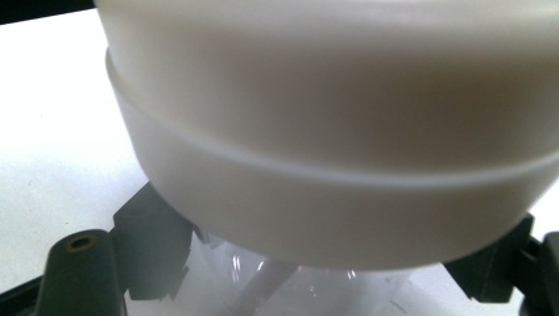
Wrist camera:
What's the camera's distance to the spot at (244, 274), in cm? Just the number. 12.3
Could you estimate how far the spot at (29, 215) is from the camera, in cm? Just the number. 14.0
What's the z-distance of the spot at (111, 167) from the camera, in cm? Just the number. 16.5
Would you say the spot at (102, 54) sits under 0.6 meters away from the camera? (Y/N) Y
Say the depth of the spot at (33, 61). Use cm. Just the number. 25.7
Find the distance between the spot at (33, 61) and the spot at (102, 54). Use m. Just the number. 0.056
